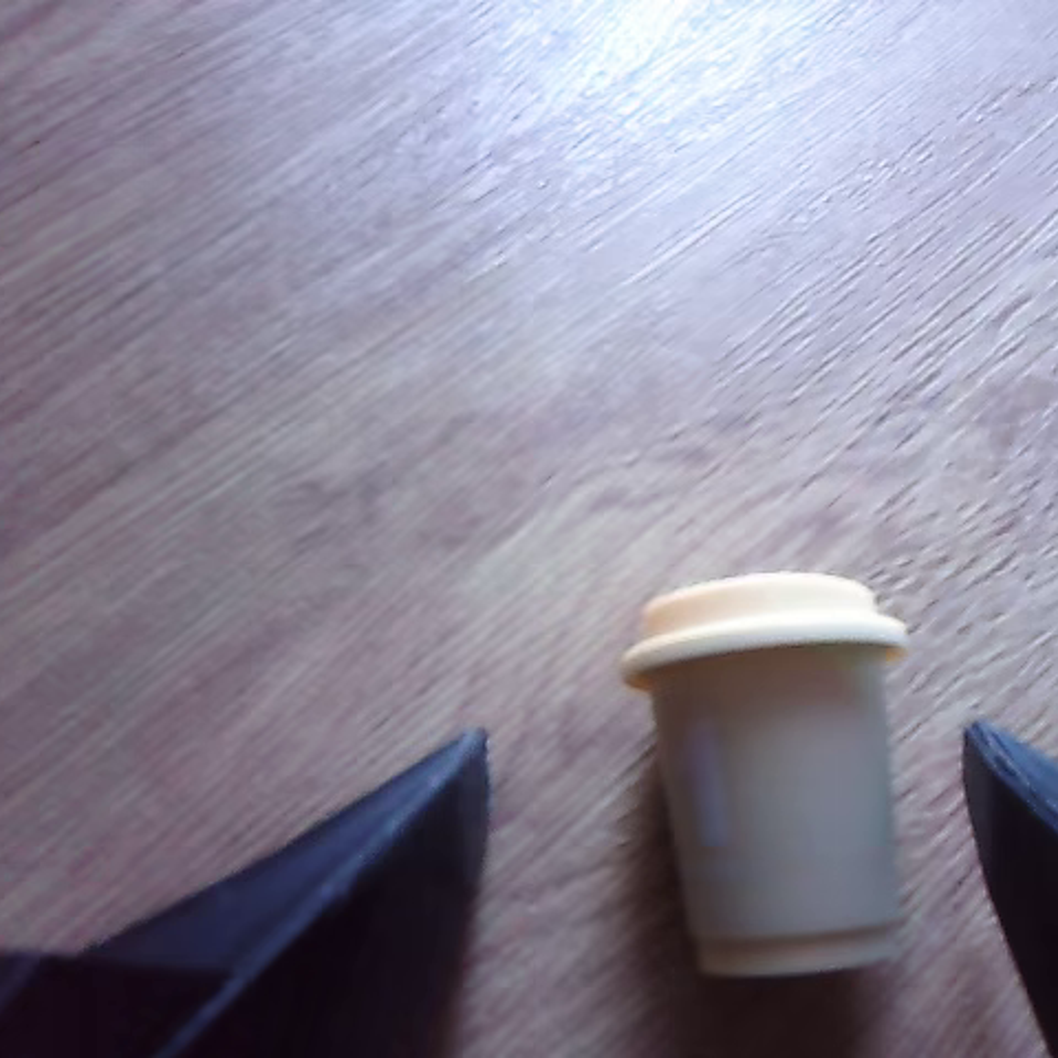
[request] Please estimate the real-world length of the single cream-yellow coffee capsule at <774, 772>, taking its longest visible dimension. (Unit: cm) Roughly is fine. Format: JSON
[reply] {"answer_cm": 5}
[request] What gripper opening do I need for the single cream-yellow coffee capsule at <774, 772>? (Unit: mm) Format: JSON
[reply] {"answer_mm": 28}
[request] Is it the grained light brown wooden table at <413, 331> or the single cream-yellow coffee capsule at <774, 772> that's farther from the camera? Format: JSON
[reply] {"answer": "grained light brown wooden table"}
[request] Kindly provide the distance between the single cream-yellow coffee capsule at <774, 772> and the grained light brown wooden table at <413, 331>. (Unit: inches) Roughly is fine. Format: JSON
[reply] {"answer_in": 4}
